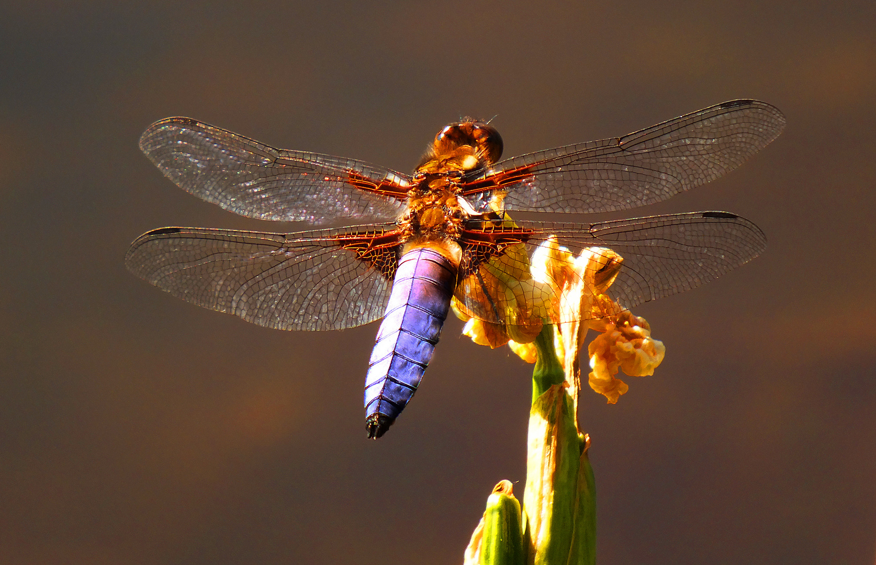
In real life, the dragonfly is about 7.1 cm long.
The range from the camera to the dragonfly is 10.9 cm.
